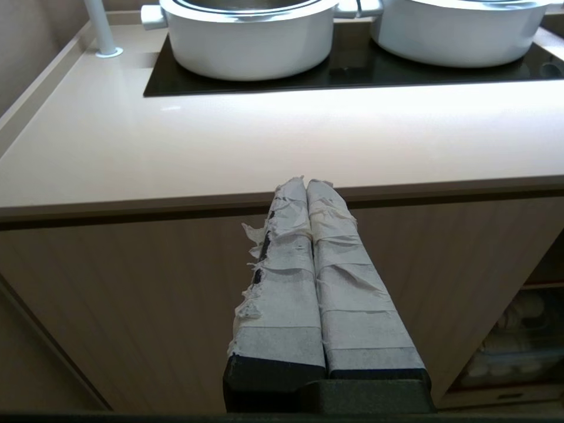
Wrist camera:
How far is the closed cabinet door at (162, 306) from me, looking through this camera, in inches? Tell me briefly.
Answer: 24.7 inches.
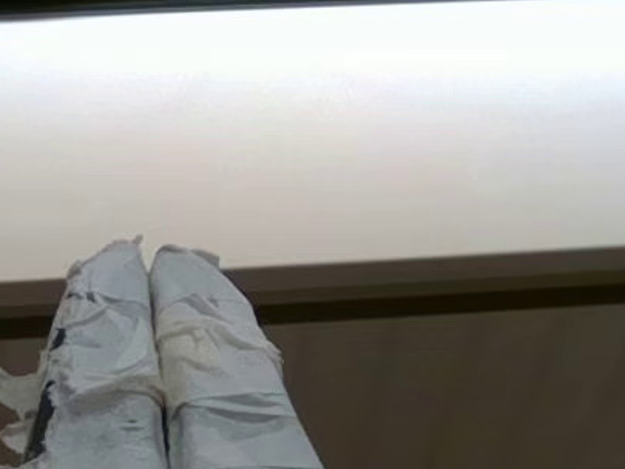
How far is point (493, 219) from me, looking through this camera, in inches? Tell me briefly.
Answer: 21.9 inches.
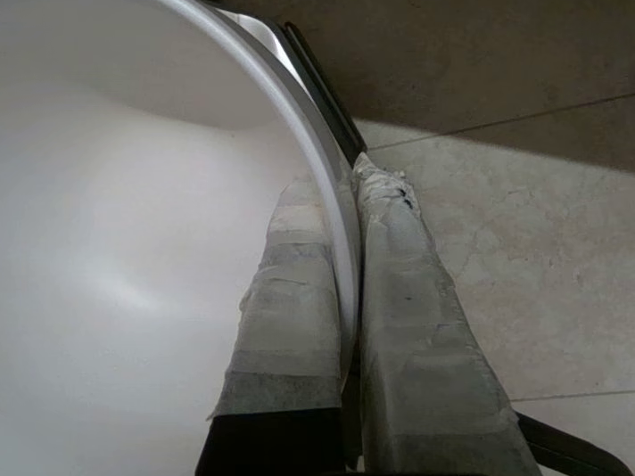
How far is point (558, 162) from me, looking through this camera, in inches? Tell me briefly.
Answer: 25.9 inches.
